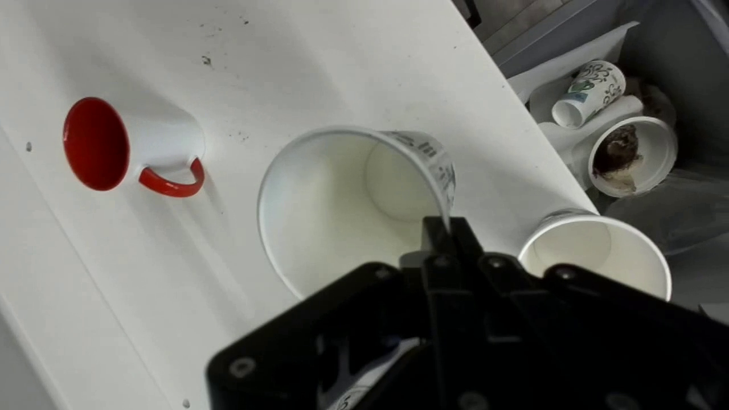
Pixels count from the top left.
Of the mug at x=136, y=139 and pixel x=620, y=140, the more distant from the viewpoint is pixel x=620, y=140.
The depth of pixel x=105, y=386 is 53 cm.
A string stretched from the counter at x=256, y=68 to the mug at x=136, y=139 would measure 14 cm.
